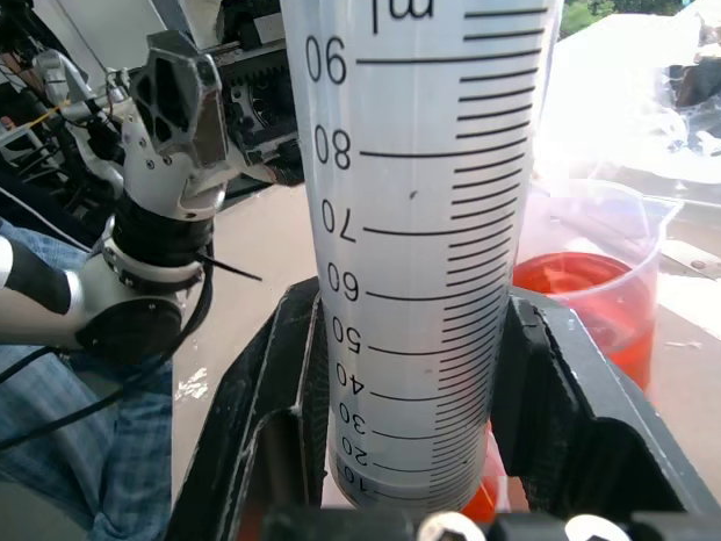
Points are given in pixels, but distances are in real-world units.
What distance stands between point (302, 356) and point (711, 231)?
36.3 centimetres

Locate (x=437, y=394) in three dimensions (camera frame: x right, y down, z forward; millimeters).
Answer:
(11, 19, 69)

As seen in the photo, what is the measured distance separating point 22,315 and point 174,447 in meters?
0.137

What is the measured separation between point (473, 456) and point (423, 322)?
0.035 m

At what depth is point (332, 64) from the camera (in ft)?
0.172

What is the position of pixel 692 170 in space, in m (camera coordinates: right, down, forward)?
(0.246, -0.074, 0.340)

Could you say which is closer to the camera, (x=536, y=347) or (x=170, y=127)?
(x=536, y=347)

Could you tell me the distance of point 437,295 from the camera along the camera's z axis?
0.060 metres

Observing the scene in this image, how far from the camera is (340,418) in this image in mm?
79

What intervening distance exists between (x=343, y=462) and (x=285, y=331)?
0.110ft

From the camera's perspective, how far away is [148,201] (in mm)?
252

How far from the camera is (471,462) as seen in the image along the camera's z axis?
8.3 cm

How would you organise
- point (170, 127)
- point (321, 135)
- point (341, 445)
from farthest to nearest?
1. point (170, 127)
2. point (341, 445)
3. point (321, 135)

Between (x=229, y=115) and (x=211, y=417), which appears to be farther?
(x=229, y=115)

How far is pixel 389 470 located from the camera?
7.9cm

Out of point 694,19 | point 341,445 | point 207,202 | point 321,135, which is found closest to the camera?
point 321,135

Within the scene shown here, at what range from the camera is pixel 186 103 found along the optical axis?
126 mm

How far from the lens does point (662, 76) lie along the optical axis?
0.384 m

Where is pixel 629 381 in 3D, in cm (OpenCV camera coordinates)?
(3.6, 1.5, 6.0)

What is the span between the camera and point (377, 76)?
51mm

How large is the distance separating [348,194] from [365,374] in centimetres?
2.8

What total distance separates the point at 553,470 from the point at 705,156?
1.232 feet

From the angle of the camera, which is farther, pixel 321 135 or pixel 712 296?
pixel 712 296
